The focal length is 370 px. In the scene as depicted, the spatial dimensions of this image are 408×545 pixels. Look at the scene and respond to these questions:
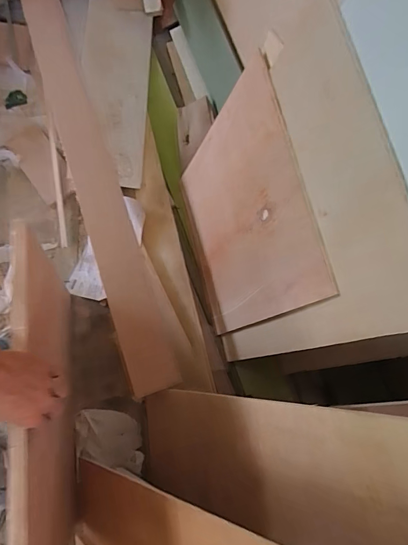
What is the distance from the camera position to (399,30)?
50.1 cm

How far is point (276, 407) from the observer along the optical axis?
50.2 centimetres

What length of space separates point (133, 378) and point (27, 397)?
1.273 ft

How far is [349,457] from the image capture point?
0.399 m

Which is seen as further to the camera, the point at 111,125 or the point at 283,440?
the point at 111,125

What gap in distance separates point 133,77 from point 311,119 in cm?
68.8

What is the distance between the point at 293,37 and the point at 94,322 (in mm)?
751

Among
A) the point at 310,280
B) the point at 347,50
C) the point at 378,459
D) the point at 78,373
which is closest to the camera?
the point at 378,459

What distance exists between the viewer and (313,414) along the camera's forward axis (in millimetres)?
445

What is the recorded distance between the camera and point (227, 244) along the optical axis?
2.821 feet

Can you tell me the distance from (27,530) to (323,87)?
67.4 cm

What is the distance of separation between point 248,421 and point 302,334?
0.181 meters

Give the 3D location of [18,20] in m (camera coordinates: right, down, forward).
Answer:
(-0.576, -0.781, 1.155)

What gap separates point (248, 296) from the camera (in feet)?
2.601

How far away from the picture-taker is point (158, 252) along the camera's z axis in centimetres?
96.8

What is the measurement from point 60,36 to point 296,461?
50.04 inches

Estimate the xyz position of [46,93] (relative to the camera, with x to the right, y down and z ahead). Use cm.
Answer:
(-47.0, -53.6, 111.3)

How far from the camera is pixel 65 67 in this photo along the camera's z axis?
110.3cm

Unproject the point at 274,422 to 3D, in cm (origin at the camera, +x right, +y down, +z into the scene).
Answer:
(9.5, 20.3, 50.6)

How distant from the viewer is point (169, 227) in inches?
39.02

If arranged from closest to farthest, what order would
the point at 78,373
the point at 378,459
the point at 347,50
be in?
the point at 378,459 → the point at 347,50 → the point at 78,373

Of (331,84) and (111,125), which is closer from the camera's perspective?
(331,84)

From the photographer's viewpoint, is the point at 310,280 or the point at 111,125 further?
the point at 111,125
